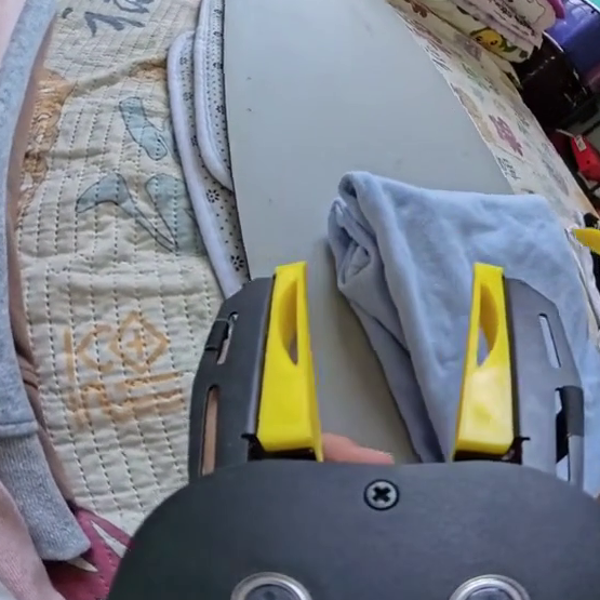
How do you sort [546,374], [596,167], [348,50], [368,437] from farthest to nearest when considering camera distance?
[596,167], [348,50], [368,437], [546,374]

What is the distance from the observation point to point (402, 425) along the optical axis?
0.21 metres

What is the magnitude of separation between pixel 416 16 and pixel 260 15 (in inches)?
36.75

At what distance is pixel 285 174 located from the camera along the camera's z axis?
0.813 ft

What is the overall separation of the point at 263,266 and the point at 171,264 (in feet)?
0.23

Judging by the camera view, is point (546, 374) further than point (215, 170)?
No

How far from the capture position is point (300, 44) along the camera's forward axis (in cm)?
33.3

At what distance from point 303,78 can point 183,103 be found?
15.0cm

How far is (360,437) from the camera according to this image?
0.642 feet

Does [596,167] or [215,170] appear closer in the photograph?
[215,170]

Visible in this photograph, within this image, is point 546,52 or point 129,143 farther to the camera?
point 546,52

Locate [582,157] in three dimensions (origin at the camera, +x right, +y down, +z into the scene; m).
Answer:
(1.864, -0.943, 1.280)

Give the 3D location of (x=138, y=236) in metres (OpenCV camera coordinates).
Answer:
(-0.123, -0.043, 0.215)

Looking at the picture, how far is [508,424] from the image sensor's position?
5.6 cm

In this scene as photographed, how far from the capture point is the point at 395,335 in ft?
0.70

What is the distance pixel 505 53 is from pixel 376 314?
1.74m

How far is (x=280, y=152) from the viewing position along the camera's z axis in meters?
0.26

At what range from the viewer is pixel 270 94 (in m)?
0.28

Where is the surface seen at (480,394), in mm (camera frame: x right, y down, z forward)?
(42, 25, 64)

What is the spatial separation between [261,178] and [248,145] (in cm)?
3.9

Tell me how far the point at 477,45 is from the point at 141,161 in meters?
1.58

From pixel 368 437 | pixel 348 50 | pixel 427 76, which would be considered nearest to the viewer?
pixel 368 437

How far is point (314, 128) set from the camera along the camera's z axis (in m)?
0.28
